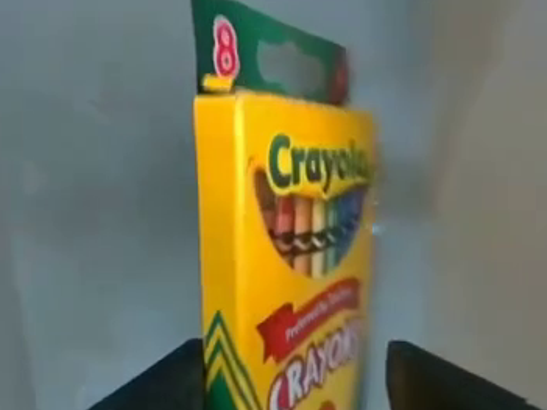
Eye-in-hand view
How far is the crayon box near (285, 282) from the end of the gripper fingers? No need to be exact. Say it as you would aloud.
Twenty-one millimetres.

